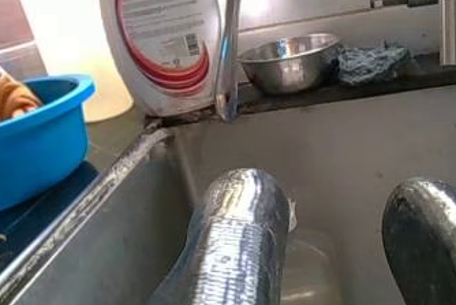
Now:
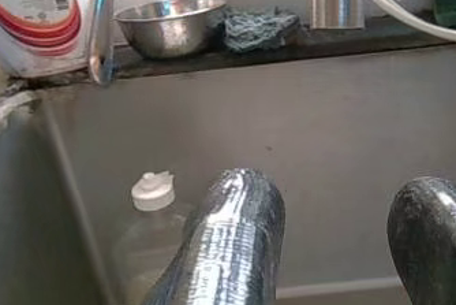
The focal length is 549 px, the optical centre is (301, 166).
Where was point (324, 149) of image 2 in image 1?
[435, 175]
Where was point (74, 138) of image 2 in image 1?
[202, 170]
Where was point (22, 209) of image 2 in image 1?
[162, 235]
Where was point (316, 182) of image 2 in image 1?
hidden
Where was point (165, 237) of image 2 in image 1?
[288, 260]
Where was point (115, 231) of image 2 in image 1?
hidden
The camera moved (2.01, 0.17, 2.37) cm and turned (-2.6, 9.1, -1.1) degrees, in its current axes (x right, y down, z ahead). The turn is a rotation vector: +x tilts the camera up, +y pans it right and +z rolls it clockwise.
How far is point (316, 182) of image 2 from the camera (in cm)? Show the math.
Match in image 1: hidden, so can't triangulate
Depth ≈ 46.0 cm
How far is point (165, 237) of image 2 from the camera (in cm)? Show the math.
Match in image 1: (288, 260)
Lens distortion: small
With the camera's turn undone = (288, 260) rotated by (2.6, -9.1, 1.1) degrees = (198, 235)
Shift in x = 198 - 165 = 33 px
Pixels from centre = 198 - 301 = -103 px
Depth = (focal length · move right - pixels from centre · move ahead) / shift = (549 · 2.01 - (-103) · 2.37) / 33 = (1103.49 - (-244.11)) / 33 = 1347.6 / 33 = 40.8 cm
